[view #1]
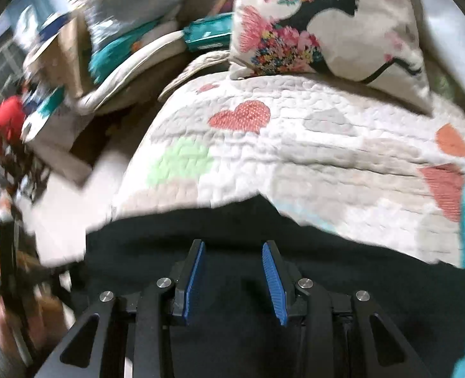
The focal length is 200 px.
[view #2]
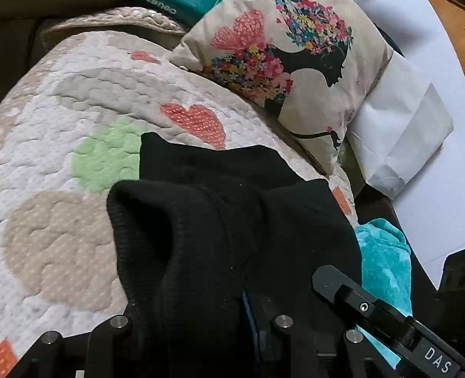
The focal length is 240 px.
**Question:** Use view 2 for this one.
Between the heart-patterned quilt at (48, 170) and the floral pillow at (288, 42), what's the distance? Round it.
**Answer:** approx. 0.35 metres

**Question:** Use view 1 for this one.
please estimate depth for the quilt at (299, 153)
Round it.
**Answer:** approx. 0.22 metres

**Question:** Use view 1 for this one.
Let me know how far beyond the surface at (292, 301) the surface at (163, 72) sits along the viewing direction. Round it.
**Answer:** approx. 0.35 metres

